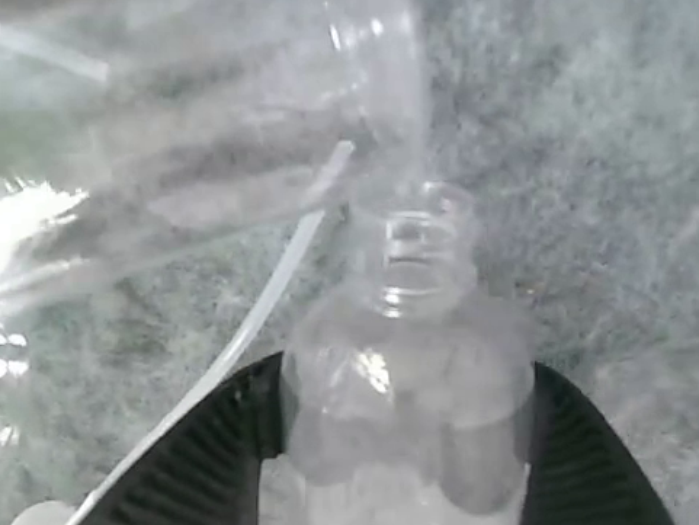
What is the depth value of the surface at (124,346)? Round it. Answer: 13 cm
Tell me the distance from the viewpoint to the surface at (445,162). Round it. Answer: 12 cm
Is it more than 30 cm from the camera to the surface at (95,374)? (yes/no) Answer: no
In this picture, how far from the camera is the surface at (214,26)? Round it. Answer: 11 cm
I need the actual distance from the surface at (491,399) to the surface at (452,112), not the on-screen one. Round it. Answer: 5 cm
Depth of the surface at (452,112) from the viewer? Round it. Answer: 11 cm
Compute the depth of the surface at (491,399) in camera coordinates. Round it. Answer: 12 cm
